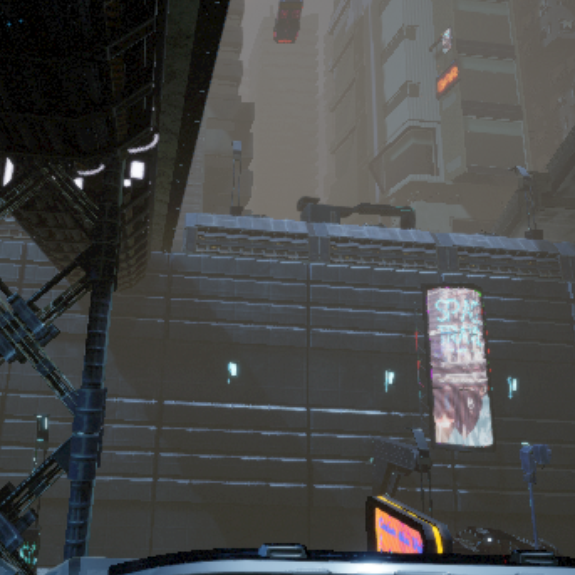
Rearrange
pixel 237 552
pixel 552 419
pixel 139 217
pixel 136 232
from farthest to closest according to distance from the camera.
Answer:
1. pixel 552 419
2. pixel 136 232
3. pixel 139 217
4. pixel 237 552

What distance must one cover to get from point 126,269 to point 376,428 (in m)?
12.4

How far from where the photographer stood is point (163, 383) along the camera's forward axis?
21.6 metres

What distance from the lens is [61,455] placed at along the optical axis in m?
7.95

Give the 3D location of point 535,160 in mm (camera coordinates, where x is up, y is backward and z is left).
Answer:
(14887, -65089, -27450)

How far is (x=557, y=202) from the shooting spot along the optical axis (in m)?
31.7

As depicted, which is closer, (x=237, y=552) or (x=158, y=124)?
(x=237, y=552)

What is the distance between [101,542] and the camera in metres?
20.2

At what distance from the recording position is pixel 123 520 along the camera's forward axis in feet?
67.3

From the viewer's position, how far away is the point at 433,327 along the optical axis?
2479 cm

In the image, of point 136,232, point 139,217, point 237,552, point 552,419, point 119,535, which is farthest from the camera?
point 552,419

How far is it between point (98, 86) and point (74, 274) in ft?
43.1

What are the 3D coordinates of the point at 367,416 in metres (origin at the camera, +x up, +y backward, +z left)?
(-5.09, -23.42, -3.02)

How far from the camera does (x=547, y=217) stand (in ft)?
112

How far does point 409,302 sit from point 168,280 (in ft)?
34.5

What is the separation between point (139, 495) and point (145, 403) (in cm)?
330

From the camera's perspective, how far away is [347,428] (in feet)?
75.8

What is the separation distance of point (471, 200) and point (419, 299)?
27781mm

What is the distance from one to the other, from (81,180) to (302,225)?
15.7 metres

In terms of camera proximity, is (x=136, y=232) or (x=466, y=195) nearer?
(x=136, y=232)

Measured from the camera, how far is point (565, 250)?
28173 mm

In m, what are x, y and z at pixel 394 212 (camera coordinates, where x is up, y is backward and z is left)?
(4.09, -29.07, -5.37)
